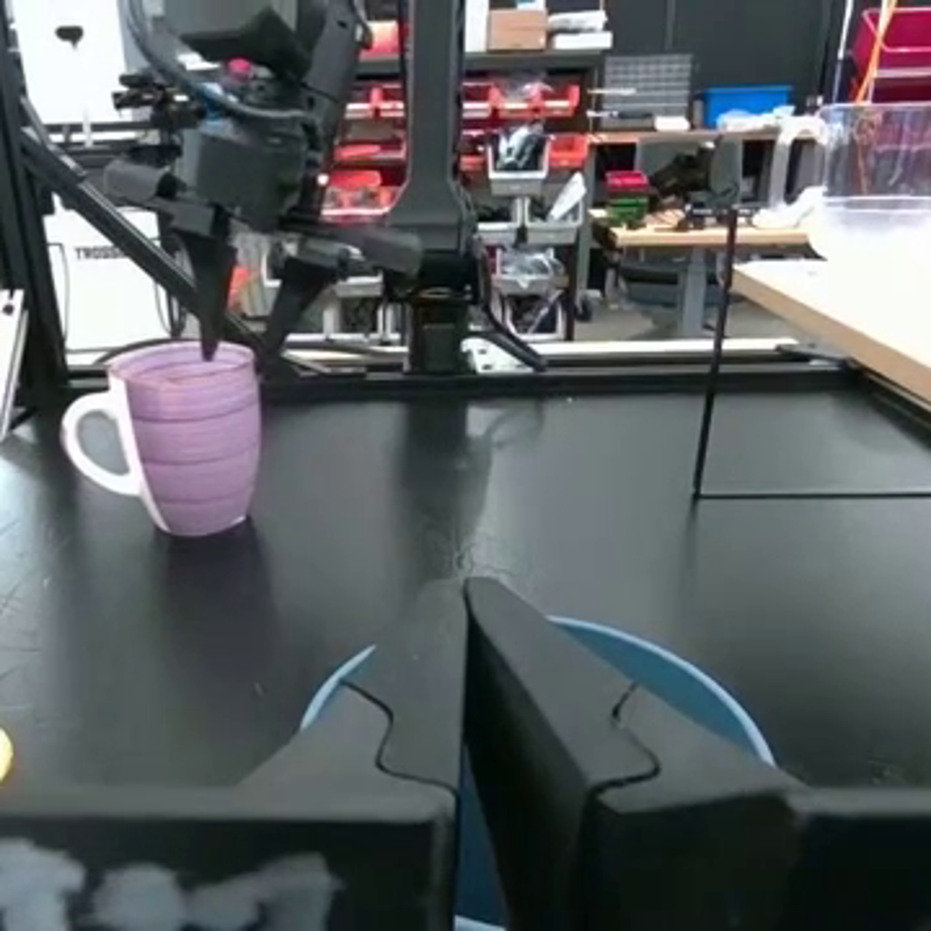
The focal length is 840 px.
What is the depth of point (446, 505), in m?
0.542
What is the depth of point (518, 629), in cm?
8.7
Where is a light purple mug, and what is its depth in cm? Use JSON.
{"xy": [179, 399], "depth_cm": 47.5}
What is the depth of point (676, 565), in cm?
46.1
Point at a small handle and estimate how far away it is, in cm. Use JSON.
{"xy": [104, 404], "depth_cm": 51.0}
